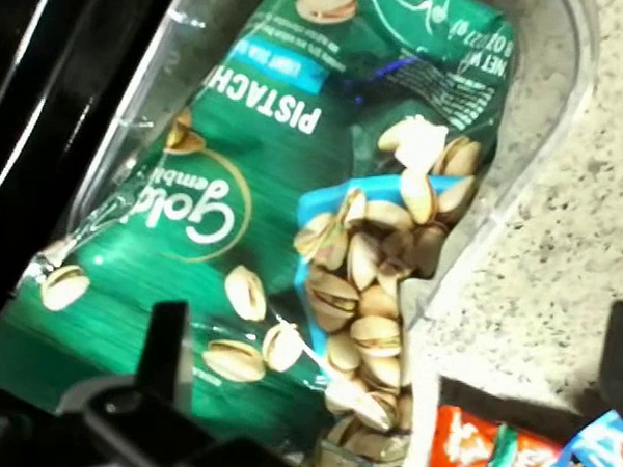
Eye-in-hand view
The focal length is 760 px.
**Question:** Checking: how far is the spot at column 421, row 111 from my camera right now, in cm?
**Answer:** Around 26.8 centimetres.

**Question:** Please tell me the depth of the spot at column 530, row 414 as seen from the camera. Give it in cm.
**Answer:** Around 34.5 centimetres.

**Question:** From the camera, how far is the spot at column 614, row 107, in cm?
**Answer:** Around 31.1 centimetres.

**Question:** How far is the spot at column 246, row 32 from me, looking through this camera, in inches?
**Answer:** Around 10.8 inches.

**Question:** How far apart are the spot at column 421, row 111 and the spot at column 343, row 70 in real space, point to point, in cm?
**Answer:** Around 3.1 centimetres.

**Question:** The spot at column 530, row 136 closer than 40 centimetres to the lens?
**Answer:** Yep.

